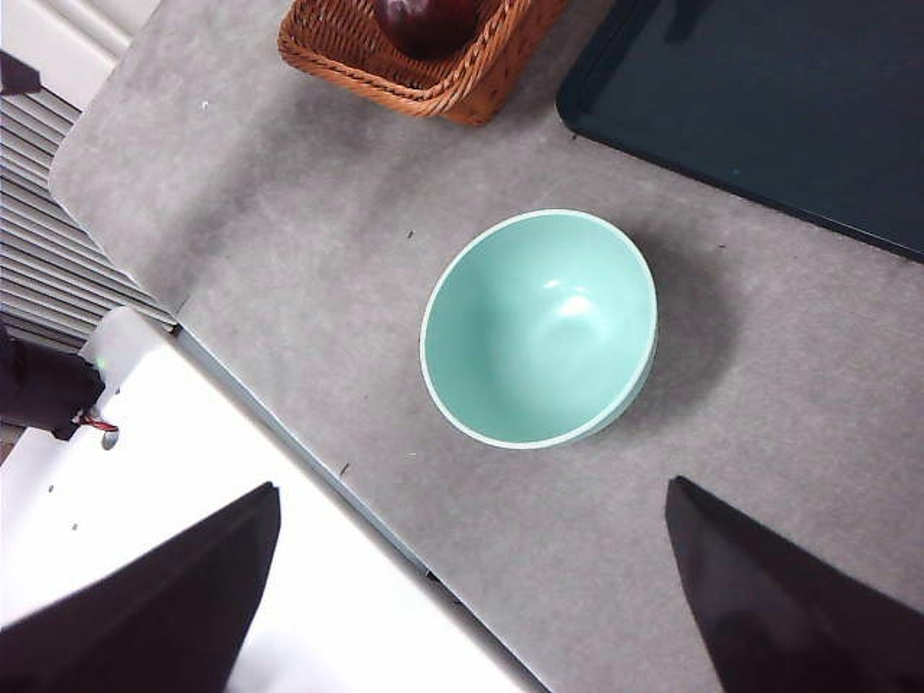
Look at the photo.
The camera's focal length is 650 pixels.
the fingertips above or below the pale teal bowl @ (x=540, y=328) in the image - below
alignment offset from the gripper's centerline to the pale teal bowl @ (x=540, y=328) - 3.7 centimetres right and 5.1 centimetres down
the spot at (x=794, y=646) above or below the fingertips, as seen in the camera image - below
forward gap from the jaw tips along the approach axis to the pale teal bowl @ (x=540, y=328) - 23.7 centimetres
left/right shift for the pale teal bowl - 3.7 centimetres right
